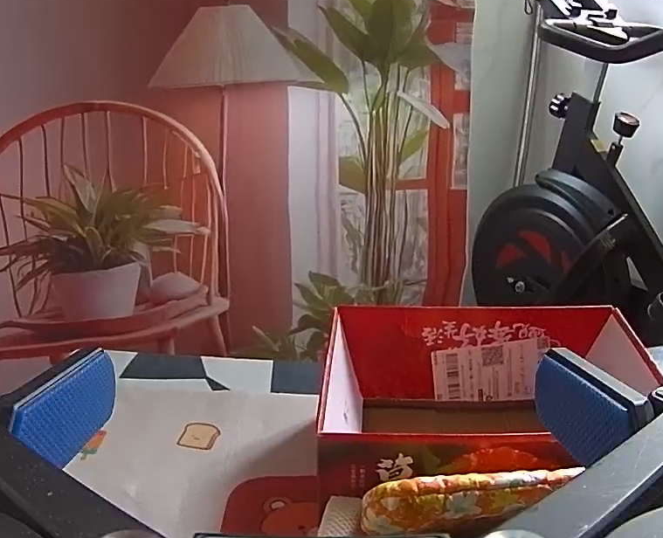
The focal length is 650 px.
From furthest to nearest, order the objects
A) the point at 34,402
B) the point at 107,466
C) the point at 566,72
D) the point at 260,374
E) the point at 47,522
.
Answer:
the point at 566,72, the point at 260,374, the point at 107,466, the point at 34,402, the point at 47,522

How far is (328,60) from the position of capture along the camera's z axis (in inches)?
36.02

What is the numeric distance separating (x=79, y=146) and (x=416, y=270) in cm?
59.5

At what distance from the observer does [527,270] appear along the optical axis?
4.305ft

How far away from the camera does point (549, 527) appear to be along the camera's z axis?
0.07m

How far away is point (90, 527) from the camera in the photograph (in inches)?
2.62

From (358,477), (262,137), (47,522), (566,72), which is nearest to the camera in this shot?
(47,522)

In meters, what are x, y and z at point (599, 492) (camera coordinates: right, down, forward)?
(0.033, 0.028, 0.073)

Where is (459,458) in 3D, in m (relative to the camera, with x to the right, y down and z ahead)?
(0.087, 0.130, 0.430)

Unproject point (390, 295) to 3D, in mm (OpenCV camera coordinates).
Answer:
(100, 46, 1113)

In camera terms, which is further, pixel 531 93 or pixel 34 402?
pixel 531 93

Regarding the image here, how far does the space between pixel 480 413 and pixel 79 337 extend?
1.831 feet

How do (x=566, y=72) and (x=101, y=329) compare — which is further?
(x=566, y=72)

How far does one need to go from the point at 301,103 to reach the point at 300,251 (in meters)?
0.23

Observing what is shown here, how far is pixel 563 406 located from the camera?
0.13m

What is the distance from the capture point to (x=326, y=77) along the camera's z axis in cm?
92.5

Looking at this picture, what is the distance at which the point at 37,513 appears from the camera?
0.07 m

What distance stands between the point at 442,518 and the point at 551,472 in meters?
0.10

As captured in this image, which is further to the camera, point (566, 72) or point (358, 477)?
point (566, 72)

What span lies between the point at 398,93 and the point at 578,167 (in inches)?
16.73

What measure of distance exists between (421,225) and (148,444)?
641mm

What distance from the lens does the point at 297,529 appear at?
0.50m

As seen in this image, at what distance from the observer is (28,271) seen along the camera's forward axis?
80.5 centimetres
